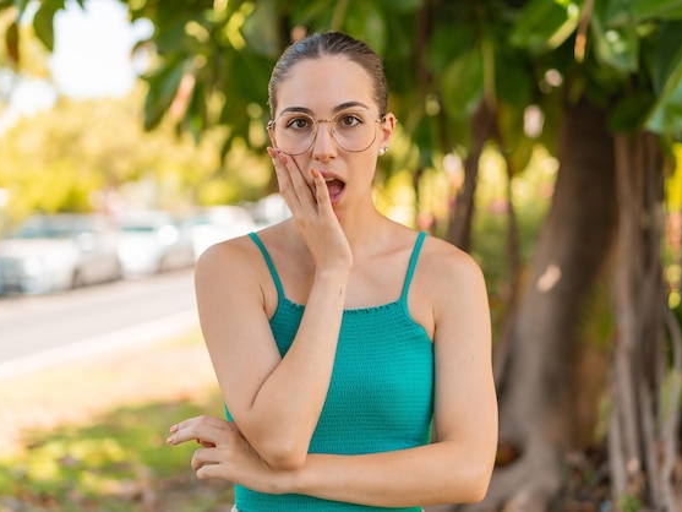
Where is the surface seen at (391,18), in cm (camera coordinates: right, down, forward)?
(18, -83, 346)

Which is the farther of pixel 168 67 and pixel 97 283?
pixel 97 283

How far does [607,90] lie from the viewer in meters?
3.88

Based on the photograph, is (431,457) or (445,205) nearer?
(431,457)

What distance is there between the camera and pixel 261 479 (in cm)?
175

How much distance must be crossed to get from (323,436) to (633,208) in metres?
2.75

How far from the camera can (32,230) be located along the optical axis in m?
21.1

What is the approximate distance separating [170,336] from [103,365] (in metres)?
2.64

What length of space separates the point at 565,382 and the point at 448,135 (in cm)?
128

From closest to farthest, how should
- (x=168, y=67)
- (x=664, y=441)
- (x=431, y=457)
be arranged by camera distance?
(x=431, y=457) < (x=168, y=67) < (x=664, y=441)

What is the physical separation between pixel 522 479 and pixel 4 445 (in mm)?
4006

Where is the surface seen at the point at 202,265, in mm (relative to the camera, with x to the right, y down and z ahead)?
(-260, 17, 1847)

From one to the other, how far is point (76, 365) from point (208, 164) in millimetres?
27545

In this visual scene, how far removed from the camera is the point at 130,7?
3911mm

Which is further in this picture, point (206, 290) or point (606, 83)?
point (606, 83)

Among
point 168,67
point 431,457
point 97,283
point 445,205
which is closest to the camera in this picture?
point 431,457

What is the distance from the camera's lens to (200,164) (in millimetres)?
37733

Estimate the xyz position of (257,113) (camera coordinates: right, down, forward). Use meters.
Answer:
(-0.41, -0.71, 4.87)

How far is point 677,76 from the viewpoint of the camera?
2520 mm

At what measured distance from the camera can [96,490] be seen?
5.71m

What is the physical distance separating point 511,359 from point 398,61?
5.08 feet

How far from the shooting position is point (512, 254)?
5030 mm

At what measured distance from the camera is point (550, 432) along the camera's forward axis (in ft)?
15.0
